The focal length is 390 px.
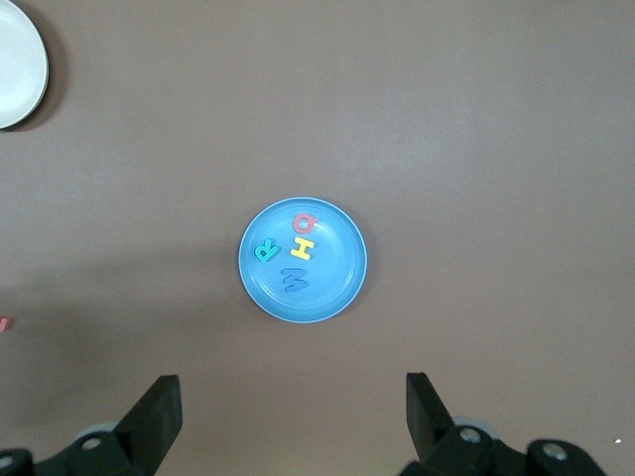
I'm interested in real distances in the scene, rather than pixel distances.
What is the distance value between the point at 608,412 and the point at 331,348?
0.474m

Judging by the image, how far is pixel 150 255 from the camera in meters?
0.621

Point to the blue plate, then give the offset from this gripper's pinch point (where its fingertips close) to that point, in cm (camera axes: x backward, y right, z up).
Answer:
[303, 259], offset (-44.6, -1.5, 2.9)

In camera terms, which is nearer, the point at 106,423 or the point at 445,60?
the point at 445,60

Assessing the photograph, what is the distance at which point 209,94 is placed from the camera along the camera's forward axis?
23.10 inches

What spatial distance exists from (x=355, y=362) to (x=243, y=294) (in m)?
0.216

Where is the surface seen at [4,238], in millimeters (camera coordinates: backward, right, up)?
(-624, -518, 2)

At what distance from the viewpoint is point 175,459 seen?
26.26 inches

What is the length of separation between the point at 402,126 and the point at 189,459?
666 mm

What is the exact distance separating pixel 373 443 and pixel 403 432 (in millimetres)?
54

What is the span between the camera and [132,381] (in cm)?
65.0

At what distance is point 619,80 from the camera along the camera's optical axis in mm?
567

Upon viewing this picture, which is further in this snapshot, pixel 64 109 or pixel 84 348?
pixel 84 348

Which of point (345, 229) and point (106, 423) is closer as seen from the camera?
point (345, 229)

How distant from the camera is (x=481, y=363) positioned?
62.9cm

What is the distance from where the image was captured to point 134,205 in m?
0.612

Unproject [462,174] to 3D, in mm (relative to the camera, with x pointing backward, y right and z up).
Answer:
(-591, 221, 101)

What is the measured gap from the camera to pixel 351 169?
0.595 metres
